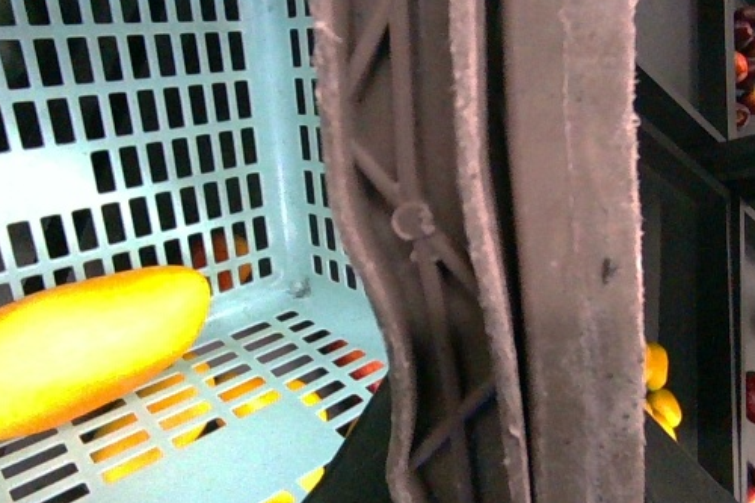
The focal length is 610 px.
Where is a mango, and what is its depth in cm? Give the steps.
Pixel: (73, 349)
Opposite edges: (55, 288), (96, 408)
Span in the image = √((96 − 55)² + (408 − 288)²) = 127 px
Real span ≈ 5.8 cm
Depth = focal length × real span / span in the image = 610 × 5.8 / 127 = 27.9 cm
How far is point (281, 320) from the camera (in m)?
0.35
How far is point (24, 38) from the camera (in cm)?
26.6
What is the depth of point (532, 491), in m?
0.07
